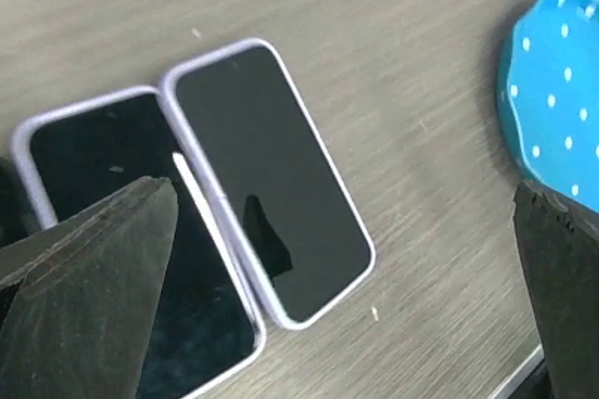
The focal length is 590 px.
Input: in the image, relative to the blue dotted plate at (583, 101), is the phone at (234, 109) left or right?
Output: Left.
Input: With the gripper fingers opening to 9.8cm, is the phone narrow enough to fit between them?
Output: Yep.
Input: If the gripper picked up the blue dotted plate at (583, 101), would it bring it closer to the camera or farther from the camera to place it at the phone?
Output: Closer.
